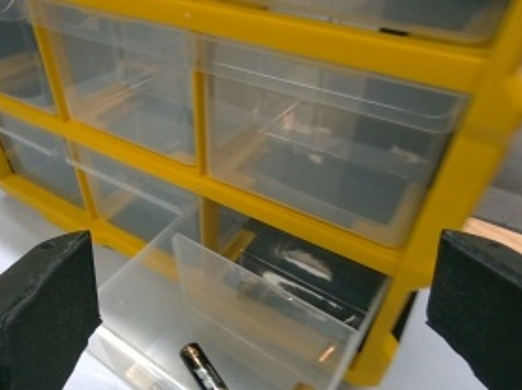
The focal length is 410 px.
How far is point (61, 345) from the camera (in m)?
0.082
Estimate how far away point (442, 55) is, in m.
0.134
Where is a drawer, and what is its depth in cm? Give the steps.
Position in the image: (329, 135)
Edges: (206, 120), (433, 172)
Size in the image = √((433 − 206)² + (172 − 120)²) = 233 px
Actual size ≈ 11.2 cm
Depth = focal length × actual size / size in the image = 410 × 11.2 / 233 = 19.7 cm
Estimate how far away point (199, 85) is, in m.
0.204
